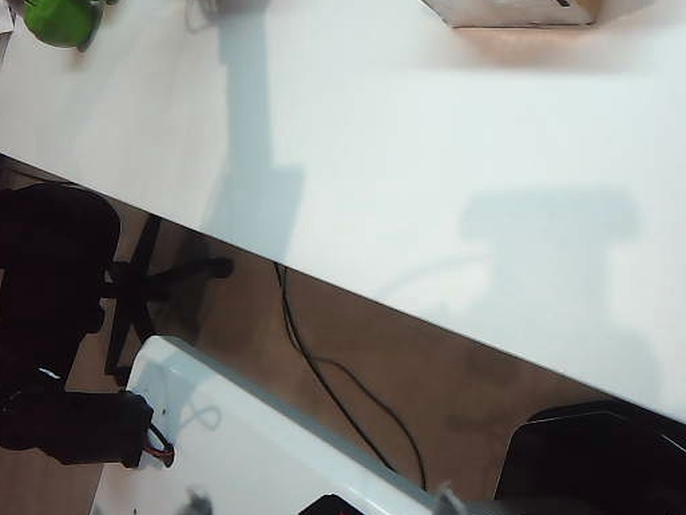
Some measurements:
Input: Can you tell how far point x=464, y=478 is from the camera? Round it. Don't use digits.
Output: one hundred seventeen centimetres
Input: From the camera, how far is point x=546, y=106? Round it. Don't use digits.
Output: thirty-three centimetres
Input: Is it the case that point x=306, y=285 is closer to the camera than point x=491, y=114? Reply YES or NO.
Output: NO
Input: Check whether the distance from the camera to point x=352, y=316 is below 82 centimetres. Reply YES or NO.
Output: NO
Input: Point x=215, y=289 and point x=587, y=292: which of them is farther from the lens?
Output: point x=215, y=289
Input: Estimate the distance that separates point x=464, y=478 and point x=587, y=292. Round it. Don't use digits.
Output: ninety-eight centimetres
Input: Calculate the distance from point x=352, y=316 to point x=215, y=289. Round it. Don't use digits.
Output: sixty centimetres
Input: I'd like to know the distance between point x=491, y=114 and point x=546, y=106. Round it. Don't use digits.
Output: three centimetres
